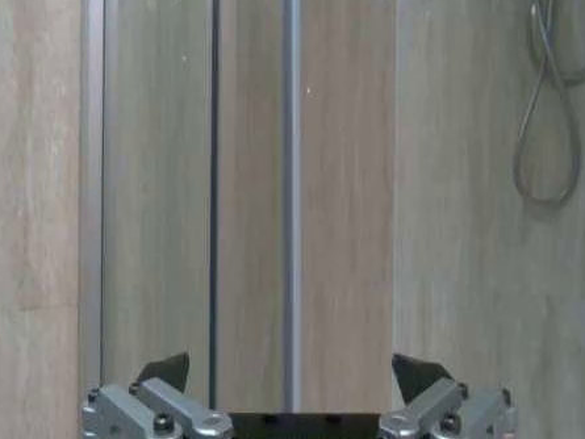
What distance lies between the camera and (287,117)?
1.354 ft

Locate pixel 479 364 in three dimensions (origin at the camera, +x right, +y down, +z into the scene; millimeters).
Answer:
(451, 263, 1061)

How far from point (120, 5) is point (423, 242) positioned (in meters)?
0.86

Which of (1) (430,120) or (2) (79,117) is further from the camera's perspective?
(1) (430,120)

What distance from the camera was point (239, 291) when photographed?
36.25 inches

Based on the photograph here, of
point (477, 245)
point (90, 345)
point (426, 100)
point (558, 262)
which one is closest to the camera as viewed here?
point (90, 345)

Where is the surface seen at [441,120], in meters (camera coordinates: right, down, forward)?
(0.390, -0.196, 1.154)

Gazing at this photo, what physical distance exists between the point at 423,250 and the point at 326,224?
28.7 centimetres

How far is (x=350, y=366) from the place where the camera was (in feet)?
3.75

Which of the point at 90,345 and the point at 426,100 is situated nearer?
the point at 90,345

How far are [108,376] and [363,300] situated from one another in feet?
2.27

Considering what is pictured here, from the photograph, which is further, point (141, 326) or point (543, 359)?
point (543, 359)

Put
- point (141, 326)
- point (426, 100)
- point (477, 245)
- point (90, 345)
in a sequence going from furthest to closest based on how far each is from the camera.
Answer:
1. point (426, 100)
2. point (477, 245)
3. point (141, 326)
4. point (90, 345)

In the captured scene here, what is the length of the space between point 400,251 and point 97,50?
871 mm

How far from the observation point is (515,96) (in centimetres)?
102.0

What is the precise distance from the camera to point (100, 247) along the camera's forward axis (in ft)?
2.29

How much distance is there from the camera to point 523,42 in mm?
1010

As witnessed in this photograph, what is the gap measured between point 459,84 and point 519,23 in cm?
16.3

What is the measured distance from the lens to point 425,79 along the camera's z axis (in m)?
1.19

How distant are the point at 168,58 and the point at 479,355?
0.87 m

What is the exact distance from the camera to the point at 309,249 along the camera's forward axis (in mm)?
1048

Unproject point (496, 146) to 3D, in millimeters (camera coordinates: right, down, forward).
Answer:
(484, -131, 1049)

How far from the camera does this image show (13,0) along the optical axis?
653 mm
